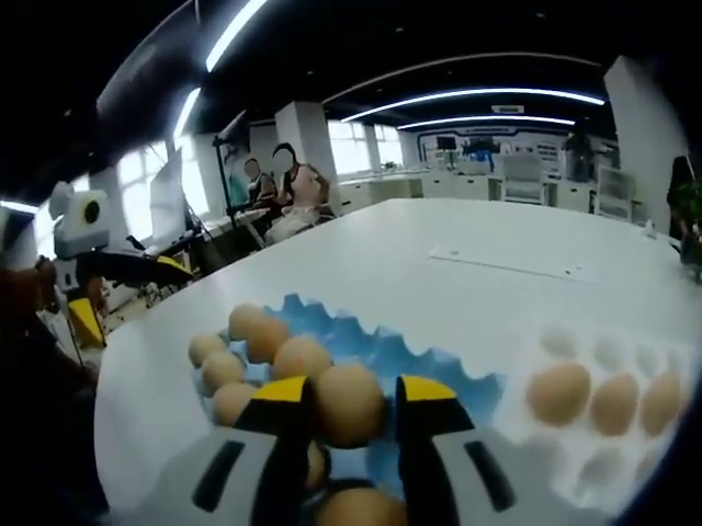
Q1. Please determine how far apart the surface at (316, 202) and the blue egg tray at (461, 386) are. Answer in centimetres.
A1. 208.2 cm

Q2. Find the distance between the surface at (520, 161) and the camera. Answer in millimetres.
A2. 1579 mm

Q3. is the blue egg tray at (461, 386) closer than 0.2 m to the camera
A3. Yes

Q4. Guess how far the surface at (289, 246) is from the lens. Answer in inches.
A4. 23.5 in

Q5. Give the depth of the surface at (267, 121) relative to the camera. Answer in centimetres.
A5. 393.7 cm

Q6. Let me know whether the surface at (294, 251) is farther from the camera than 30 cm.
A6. Yes

